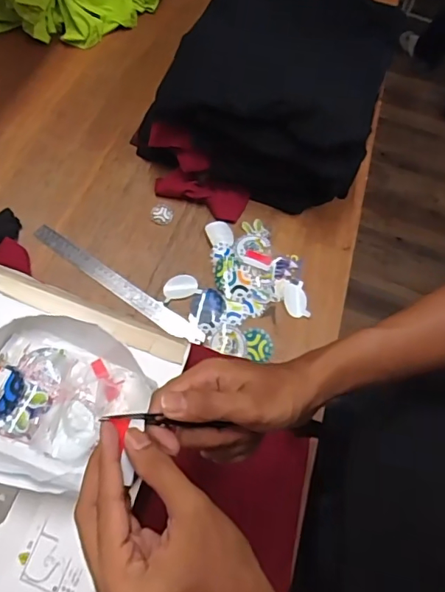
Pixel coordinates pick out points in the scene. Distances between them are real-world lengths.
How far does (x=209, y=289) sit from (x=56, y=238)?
26.4 cm

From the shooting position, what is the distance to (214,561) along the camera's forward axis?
31.9 cm

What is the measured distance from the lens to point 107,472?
13.09 inches

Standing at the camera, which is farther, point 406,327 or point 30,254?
point 30,254

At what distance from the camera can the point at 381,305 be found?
1.691 metres

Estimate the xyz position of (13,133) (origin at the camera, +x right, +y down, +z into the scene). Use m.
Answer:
(-0.385, -0.300, 0.831)

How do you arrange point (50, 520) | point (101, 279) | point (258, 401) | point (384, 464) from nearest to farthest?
point (258, 401)
point (384, 464)
point (50, 520)
point (101, 279)

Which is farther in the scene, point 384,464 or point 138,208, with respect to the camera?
point 138,208

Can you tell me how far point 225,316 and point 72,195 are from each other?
0.343 meters

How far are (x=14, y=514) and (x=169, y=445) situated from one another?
0.233 m

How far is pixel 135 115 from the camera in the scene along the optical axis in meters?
0.886

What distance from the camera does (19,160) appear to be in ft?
2.686

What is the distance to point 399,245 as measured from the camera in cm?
176.4

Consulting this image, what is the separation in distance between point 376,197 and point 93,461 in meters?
1.721

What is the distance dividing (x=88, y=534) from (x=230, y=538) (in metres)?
0.086

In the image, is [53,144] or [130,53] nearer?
[53,144]

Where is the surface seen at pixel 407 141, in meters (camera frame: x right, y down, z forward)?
(0.790, -0.669, 1.971)

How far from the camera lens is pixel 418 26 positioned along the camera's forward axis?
198.3cm

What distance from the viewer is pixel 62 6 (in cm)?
89.2

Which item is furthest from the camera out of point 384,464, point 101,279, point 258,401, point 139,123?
point 139,123

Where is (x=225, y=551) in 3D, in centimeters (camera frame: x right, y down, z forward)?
(0.1, 14.7, 32.5)

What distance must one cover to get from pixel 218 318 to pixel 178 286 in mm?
80

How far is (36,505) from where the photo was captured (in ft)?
1.678
